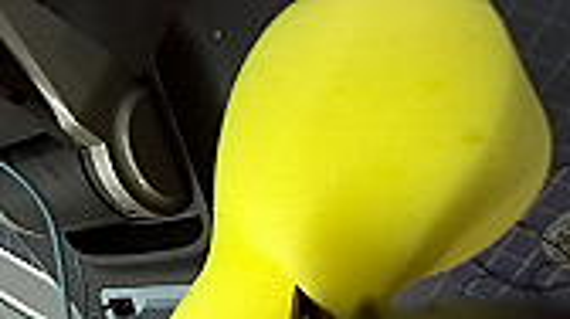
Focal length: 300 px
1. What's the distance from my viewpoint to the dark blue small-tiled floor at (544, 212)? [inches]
The dark blue small-tiled floor at (544, 212) is at a depth of 20.4 in.
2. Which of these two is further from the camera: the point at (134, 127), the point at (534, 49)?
Ranking the point at (134, 127) and the point at (534, 49) by depth, the farther comes out as the point at (534, 49).
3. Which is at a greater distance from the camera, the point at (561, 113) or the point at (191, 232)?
Out of the point at (561, 113) and the point at (191, 232), the one further from the camera is the point at (561, 113).
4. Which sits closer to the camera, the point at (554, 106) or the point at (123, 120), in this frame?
Comparing the point at (554, 106) and the point at (123, 120), the smaller distance from the camera belongs to the point at (123, 120).
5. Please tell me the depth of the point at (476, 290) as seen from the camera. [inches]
The point at (476, 290) lies at roughly 23.6 in from the camera.
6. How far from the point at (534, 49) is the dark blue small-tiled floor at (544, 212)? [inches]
The distance from the dark blue small-tiled floor at (544, 212) to the point at (534, 49) is 11.2 in.
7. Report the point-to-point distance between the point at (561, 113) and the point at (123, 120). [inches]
The point at (561, 113) and the point at (123, 120) sit about 24.2 in from each other.
